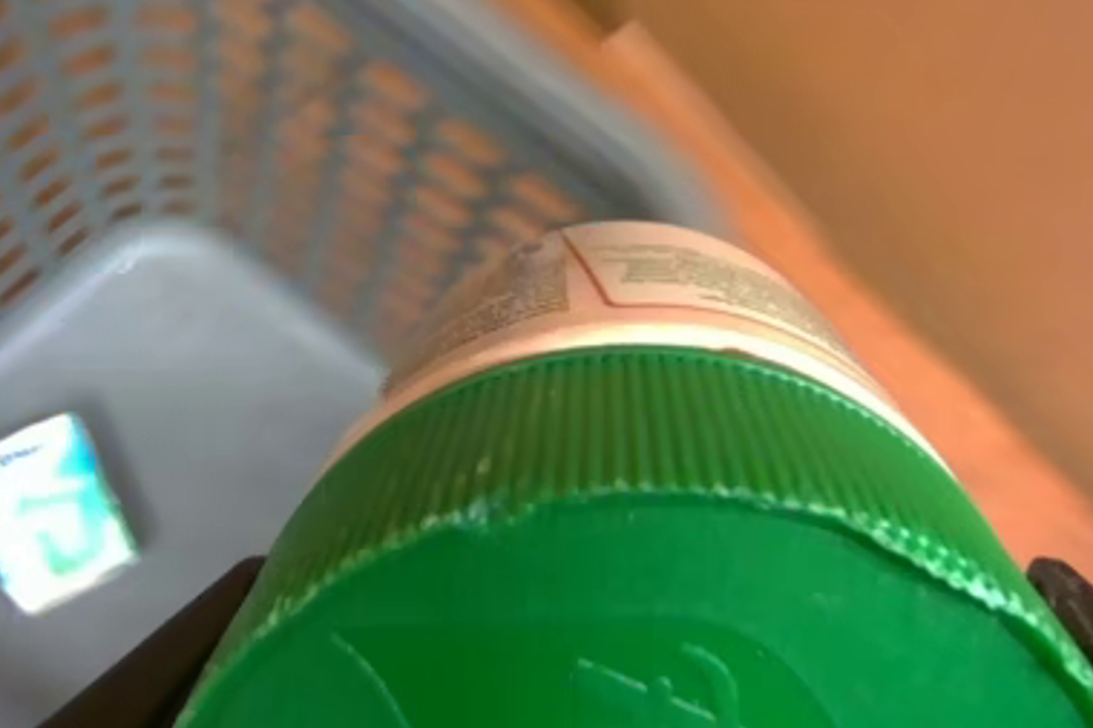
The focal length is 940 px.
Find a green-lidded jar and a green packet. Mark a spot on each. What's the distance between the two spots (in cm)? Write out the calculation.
Green-lidded jar: at (642, 585), depth ≈ 6.0 cm
Green packet: at (35, 487), depth ≈ 41.3 cm
Offset across the image ≈ 26.5 cm
Depth offset = 41.3 - 6.0 = 35.3 cm
Total distance = √(offset across the image² + depth offset²) = √(26.5² + 35.3²) = 44.1 cm
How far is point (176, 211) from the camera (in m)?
0.489
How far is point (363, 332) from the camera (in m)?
0.502
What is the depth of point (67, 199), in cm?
43.1
